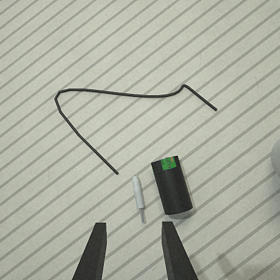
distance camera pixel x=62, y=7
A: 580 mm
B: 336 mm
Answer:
B: 336 mm
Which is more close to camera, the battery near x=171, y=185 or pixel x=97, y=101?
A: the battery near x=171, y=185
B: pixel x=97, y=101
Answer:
A: the battery near x=171, y=185
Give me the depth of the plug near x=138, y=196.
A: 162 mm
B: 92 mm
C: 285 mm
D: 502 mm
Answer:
C: 285 mm
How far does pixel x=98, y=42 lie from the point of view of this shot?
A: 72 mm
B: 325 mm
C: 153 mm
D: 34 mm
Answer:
B: 325 mm
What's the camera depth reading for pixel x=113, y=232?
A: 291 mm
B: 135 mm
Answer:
A: 291 mm
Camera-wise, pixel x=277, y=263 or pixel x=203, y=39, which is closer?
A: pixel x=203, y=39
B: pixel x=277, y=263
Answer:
B: pixel x=277, y=263
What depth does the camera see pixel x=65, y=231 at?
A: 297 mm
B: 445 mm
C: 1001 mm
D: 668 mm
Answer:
A: 297 mm
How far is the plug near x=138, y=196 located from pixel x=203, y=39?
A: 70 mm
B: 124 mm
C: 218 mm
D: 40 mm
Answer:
C: 218 mm
